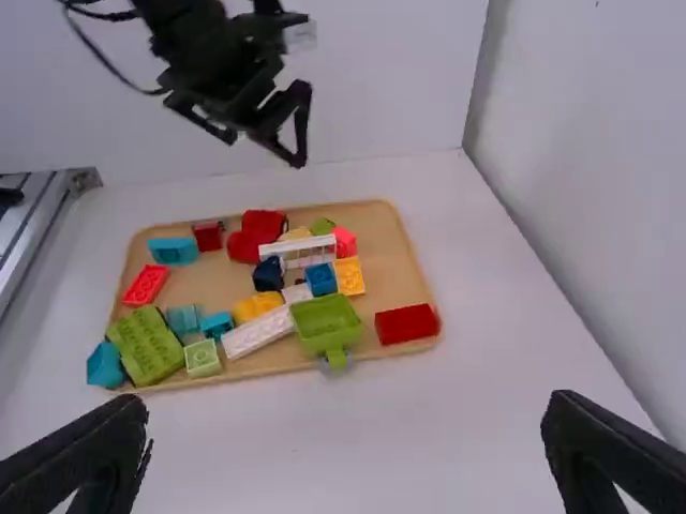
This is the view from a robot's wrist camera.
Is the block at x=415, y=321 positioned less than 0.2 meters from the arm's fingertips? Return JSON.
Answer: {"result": false}
